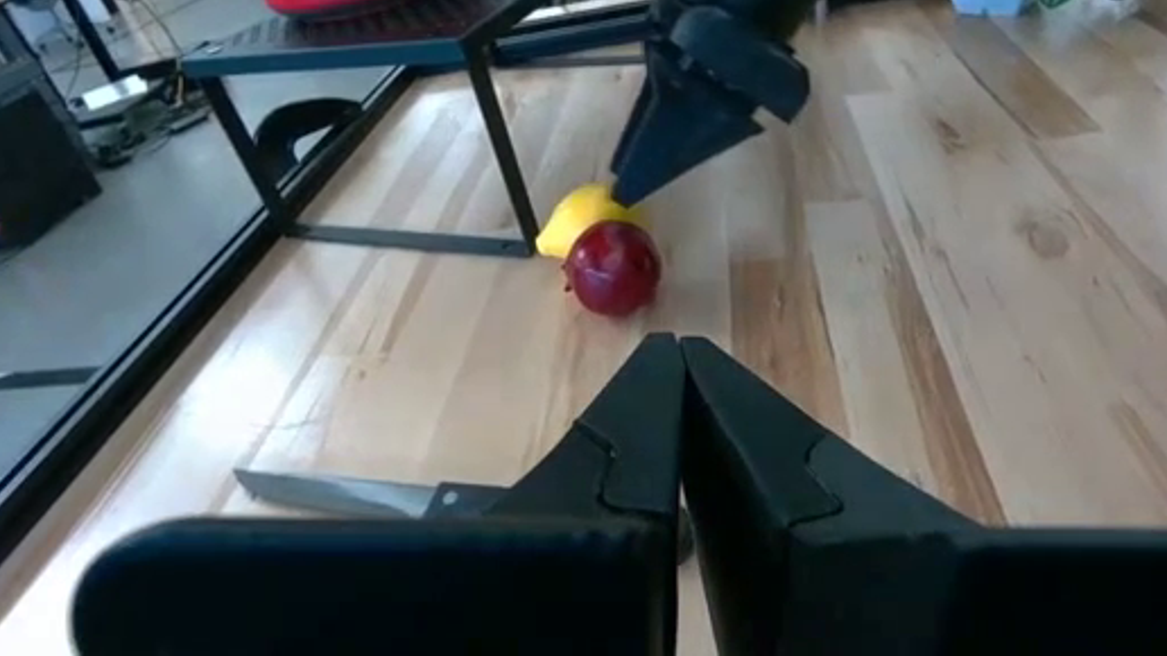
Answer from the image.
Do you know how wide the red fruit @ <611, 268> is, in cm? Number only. 4.5
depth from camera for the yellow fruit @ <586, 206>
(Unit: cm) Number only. 40.6
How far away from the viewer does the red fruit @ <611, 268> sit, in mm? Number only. 358
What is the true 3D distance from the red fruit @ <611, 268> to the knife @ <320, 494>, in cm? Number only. 16.3
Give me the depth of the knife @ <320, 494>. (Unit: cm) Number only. 31.0
